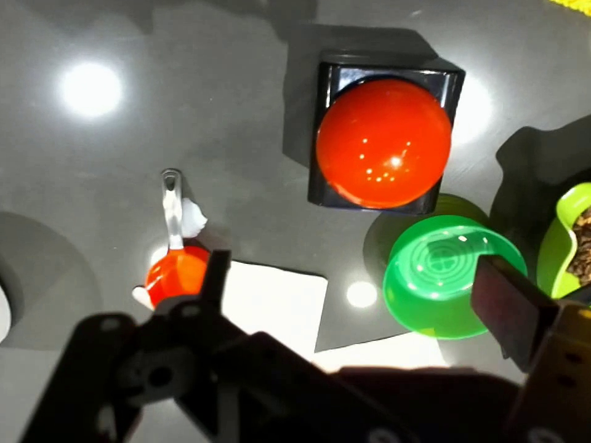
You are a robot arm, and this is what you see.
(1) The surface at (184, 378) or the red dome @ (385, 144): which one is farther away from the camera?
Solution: That's the red dome @ (385, 144).
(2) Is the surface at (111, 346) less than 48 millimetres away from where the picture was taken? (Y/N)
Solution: N
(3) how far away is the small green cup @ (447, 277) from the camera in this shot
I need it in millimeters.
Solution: The camera is 446 millimetres from the small green cup @ (447, 277).
